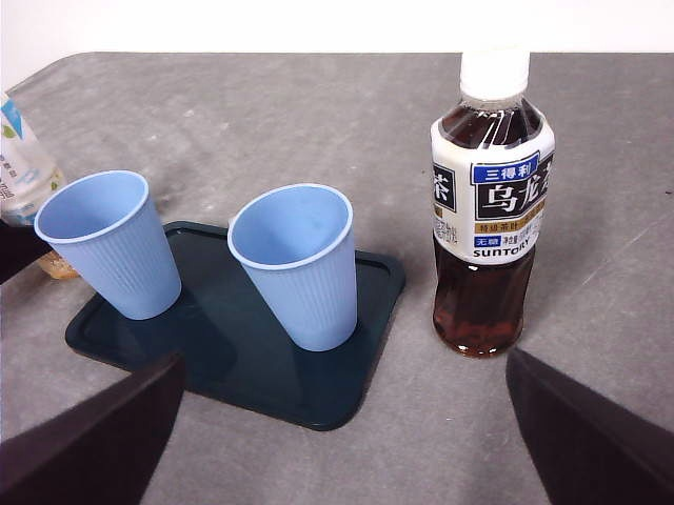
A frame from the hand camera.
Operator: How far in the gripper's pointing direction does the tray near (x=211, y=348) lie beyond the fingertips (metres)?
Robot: Something like 0.219 meters.
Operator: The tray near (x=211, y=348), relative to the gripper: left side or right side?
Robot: For the tray near (x=211, y=348), it's left.
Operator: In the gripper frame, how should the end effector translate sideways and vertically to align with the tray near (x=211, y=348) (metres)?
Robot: You'd move 0.107 meters left and 0.137 meters down.
